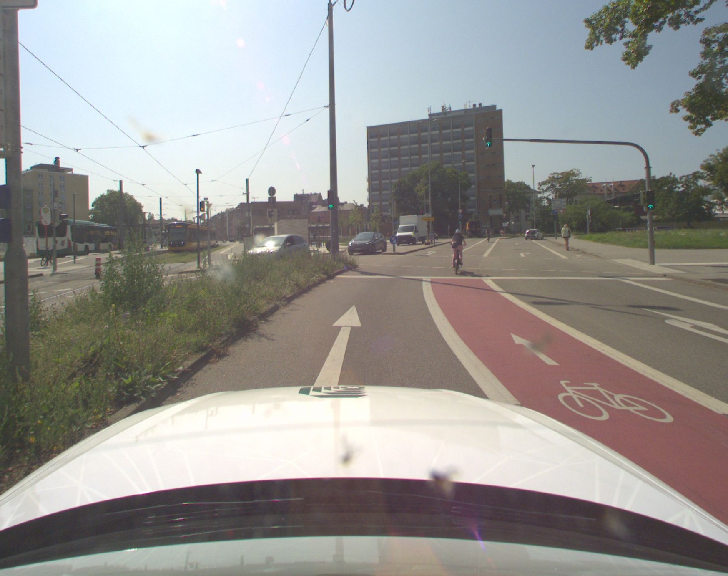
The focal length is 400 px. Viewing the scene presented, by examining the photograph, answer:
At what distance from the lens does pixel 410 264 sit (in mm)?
18796

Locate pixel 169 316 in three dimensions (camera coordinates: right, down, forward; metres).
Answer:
(-2.78, 0.39, 5.60)

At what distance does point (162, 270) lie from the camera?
6.83 meters

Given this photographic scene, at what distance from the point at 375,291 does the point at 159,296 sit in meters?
5.22

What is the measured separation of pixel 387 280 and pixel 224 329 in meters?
7.86

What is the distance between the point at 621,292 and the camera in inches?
425

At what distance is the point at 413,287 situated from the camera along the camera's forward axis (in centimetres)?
1147

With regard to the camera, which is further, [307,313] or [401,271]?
[401,271]

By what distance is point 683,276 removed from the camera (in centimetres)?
1371

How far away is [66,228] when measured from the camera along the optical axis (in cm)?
2990

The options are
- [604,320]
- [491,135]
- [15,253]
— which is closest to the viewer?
[604,320]

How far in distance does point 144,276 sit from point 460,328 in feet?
16.8

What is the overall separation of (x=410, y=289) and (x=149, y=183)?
83.5ft

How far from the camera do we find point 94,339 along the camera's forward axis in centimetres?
419

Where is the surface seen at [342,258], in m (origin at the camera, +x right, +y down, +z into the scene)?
(-0.96, -1.26, 16.98)

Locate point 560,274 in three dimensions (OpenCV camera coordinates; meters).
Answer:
(6.80, -0.58, 15.03)

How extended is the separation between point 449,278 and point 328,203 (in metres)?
6.07

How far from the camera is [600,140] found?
17.8 m

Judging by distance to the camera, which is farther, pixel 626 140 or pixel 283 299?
pixel 626 140

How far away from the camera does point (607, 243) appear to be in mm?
35578

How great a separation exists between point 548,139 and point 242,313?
644 inches

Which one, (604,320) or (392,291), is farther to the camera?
(392,291)

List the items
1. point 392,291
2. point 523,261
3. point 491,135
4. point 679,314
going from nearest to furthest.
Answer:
point 679,314
point 392,291
point 491,135
point 523,261
